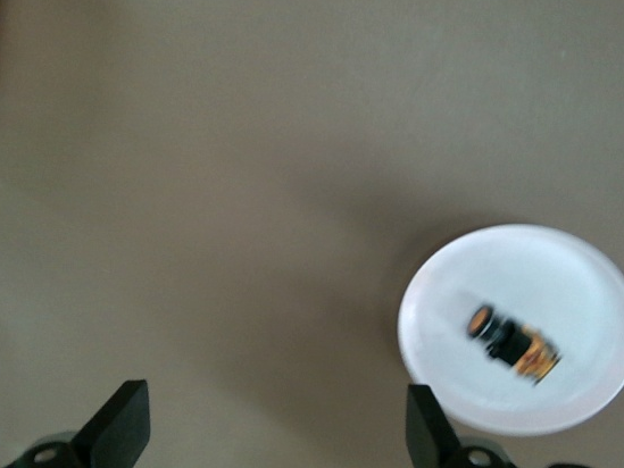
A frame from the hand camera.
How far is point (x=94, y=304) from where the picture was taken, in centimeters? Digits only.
51.3
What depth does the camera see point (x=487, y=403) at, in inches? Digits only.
15.6
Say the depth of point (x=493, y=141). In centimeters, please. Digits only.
35.7
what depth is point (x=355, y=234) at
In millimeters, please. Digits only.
406
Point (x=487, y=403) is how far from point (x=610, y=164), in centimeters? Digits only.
22.8
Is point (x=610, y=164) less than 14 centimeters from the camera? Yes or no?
No.
